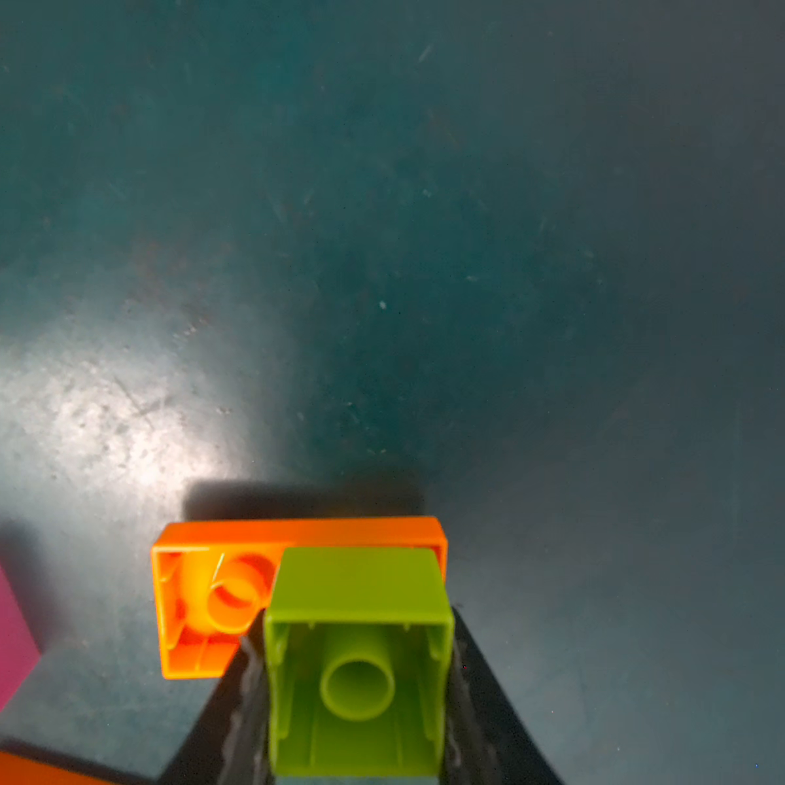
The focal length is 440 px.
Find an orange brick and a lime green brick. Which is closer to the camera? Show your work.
Orange brick: pixel (214, 560), depth ≈ 10.2 cm
Lime green brick: pixel (358, 617), depth ≈ 7.6 cm
Depths: 7.6 < 10.2
Closer: lime green brick
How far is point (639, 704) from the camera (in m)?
0.13
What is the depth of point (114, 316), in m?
0.10
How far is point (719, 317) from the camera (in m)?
0.11
